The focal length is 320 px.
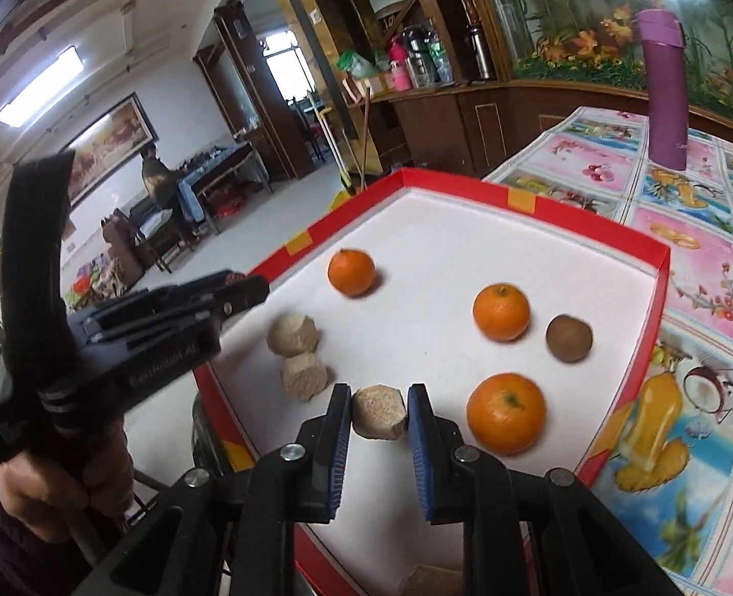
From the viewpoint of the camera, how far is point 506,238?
0.731 feet

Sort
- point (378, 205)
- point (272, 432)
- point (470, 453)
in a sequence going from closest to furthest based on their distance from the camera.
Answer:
1. point (470, 453)
2. point (272, 432)
3. point (378, 205)

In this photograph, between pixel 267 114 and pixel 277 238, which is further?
pixel 267 114

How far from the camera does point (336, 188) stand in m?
2.802

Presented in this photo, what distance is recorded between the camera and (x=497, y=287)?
154 mm

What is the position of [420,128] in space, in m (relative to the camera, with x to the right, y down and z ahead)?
(0.276, -0.892, 1.469)

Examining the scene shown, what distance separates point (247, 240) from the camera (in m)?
2.653

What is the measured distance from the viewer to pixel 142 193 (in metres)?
3.506

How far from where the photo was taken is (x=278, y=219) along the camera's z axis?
2756mm

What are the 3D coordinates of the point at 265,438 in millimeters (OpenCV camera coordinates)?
(-60, 82, 165)

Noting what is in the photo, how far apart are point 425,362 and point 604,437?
4.04 inches

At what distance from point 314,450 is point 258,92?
3.832 meters

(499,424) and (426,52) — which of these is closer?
(499,424)

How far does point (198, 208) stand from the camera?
293.0 cm

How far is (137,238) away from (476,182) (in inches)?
147.89

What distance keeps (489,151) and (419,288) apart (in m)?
1.434

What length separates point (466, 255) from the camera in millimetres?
223

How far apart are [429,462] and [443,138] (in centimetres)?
162.4

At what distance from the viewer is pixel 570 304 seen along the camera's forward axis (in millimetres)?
164

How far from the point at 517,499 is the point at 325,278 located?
0.714ft

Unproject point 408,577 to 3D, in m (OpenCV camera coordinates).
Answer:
(0.015, 0.102, 0.081)

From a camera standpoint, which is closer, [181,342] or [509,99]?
[181,342]

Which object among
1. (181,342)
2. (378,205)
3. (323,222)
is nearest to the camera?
(181,342)
